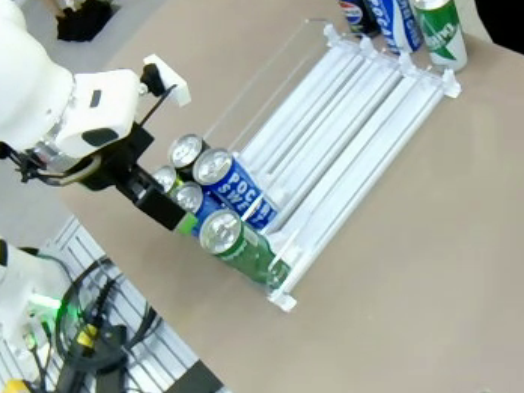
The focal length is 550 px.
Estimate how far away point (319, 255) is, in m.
0.698
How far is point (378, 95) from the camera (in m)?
0.760
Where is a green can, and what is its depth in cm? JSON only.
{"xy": [226, 238], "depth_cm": 58.2}
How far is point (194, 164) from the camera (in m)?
0.636
